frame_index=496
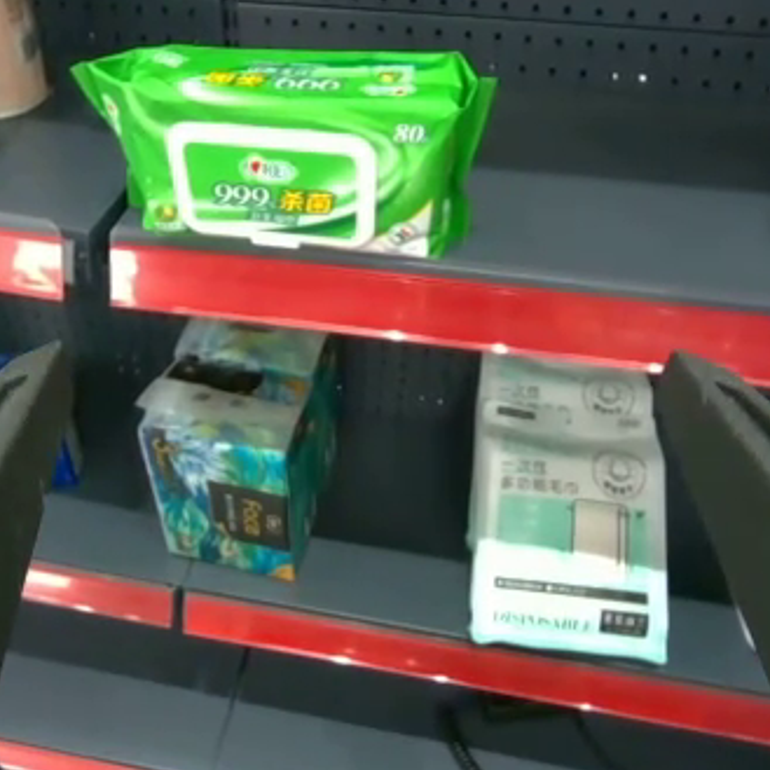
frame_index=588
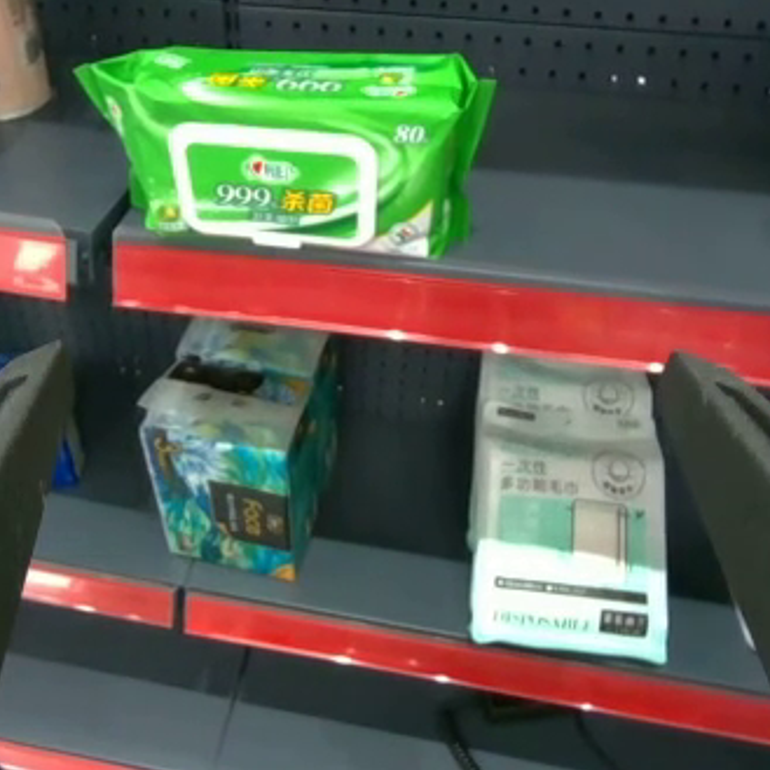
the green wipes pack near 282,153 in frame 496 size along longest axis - 19.4cm
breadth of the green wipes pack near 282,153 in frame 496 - 10.6cm
